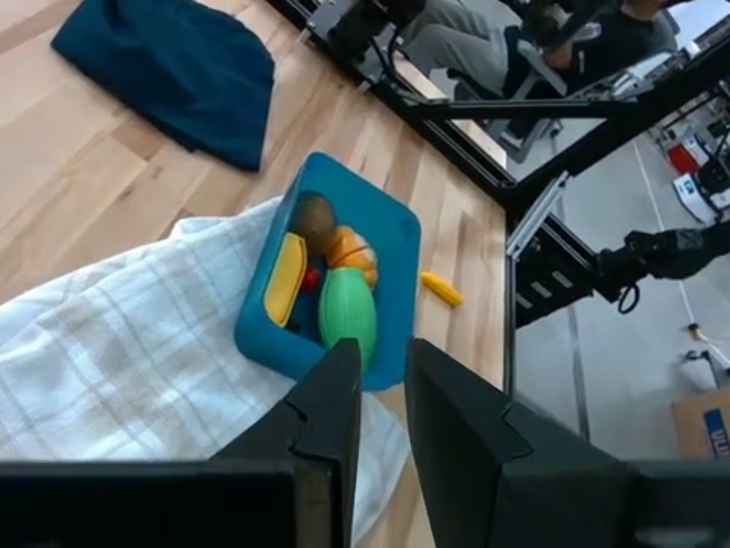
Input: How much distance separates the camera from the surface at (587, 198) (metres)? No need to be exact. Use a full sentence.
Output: The surface at (587, 198) has a depth from the camera of 3.7 meters.
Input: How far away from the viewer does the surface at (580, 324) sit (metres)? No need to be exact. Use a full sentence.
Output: The image puts the surface at (580, 324) at a depth of 2.9 meters.
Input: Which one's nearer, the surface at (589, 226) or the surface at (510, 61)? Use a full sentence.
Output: Checking the surface at (589, 226) against the surface at (510, 61), the one with less depth is the surface at (510, 61).
